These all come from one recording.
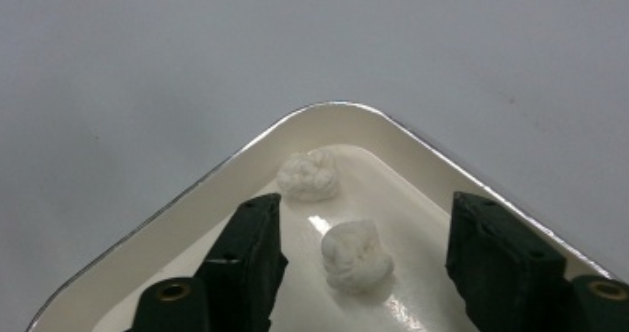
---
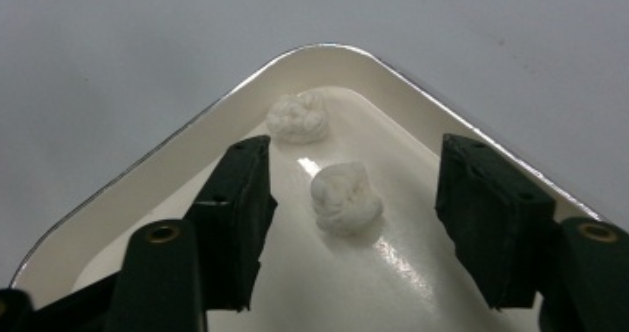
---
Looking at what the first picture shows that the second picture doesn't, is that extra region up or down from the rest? Up.
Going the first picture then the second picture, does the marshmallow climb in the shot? Yes.
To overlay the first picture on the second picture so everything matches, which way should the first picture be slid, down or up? Up.
